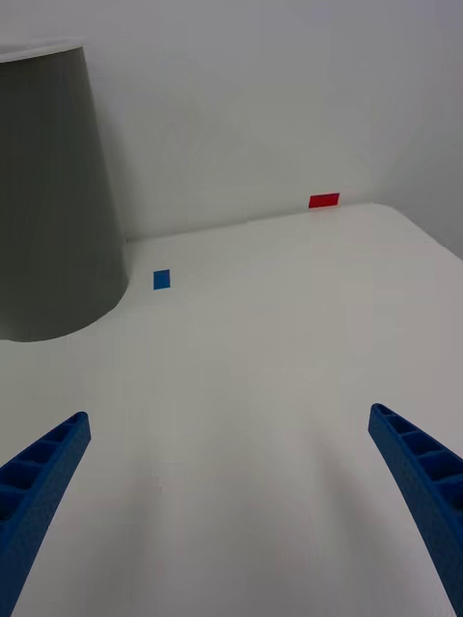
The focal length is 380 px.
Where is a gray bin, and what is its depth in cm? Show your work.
Location: (47, 192)
Edges: (64, 43), (64, 335)
Apparent span = 335 - 43 = 292 px
True span ≈ 24.5 cm
Depth = focal length * true span / apparent span = 380 * 24.5 / 292 = 31.9 cm
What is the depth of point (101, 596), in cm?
20.5
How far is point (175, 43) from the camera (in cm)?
39.6
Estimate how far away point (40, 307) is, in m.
0.348
